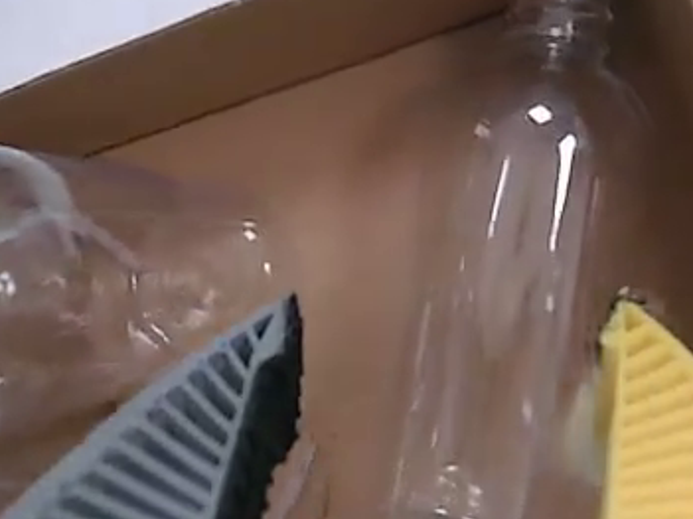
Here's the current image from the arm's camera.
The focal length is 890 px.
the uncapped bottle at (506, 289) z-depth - 18.9cm.
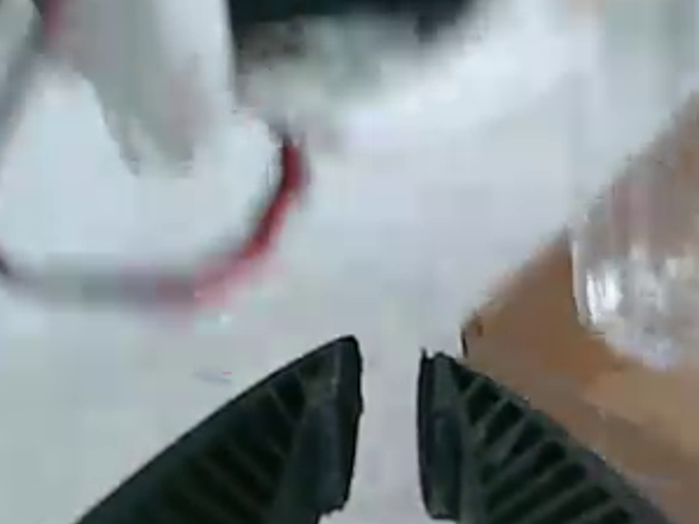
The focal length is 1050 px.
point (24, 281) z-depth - 38.8cm.
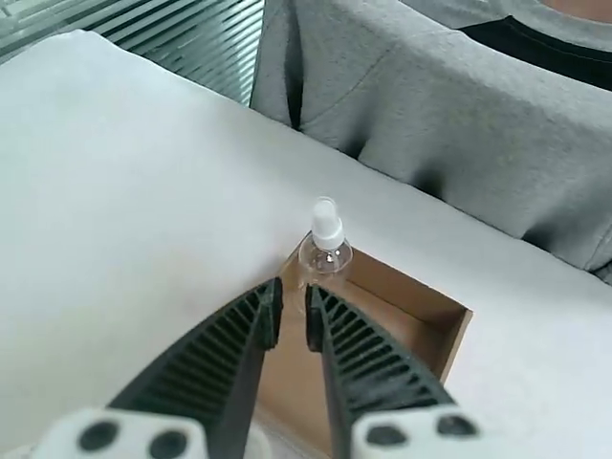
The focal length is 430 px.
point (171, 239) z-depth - 43.4cm.
